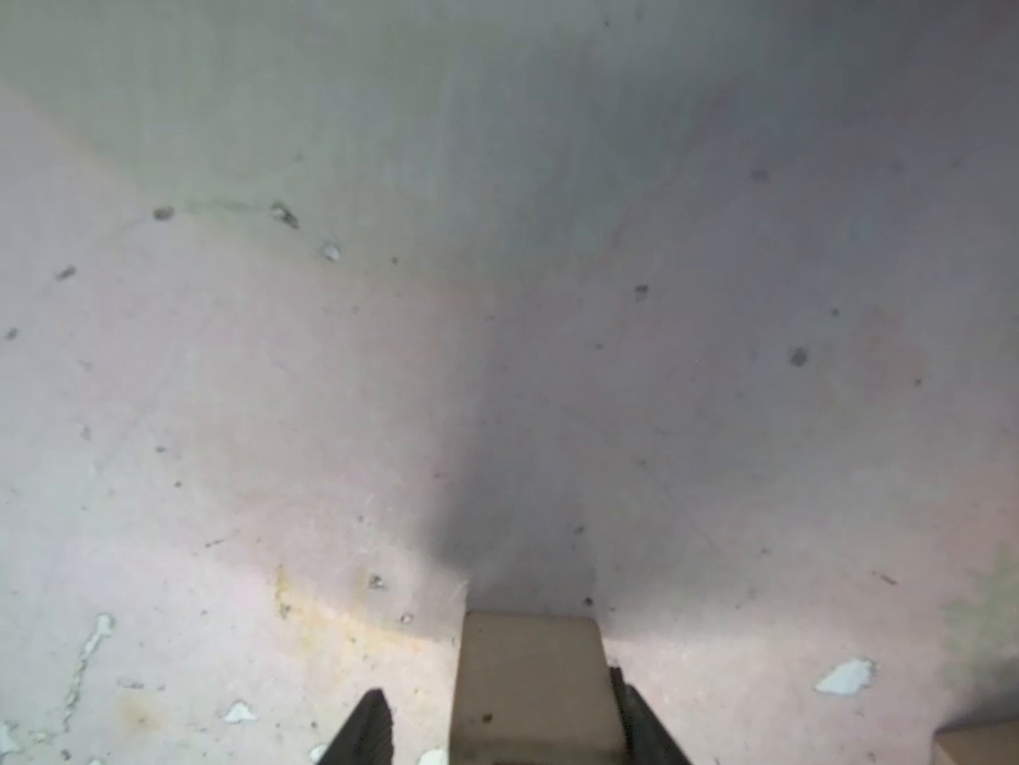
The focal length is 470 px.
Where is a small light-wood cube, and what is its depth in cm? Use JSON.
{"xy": [535, 727], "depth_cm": 7.6}
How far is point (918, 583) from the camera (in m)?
0.10
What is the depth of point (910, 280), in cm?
8.0
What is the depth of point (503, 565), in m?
0.10
